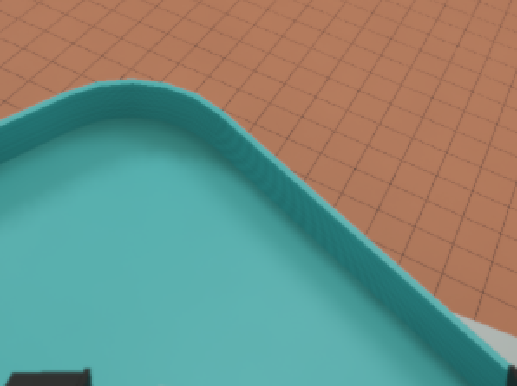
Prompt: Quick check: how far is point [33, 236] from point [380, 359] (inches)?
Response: I get 4.0 inches.

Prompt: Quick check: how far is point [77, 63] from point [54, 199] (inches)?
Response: I get 2.6 inches.

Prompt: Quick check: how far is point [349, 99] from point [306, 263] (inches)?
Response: I get 3.2 inches.

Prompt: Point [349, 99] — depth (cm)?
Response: Roughly 25.5 centimetres from the viewpoint.

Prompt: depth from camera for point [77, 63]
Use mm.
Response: Its depth is about 248 millimetres.

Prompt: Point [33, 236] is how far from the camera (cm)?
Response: Roughly 19.5 centimetres.

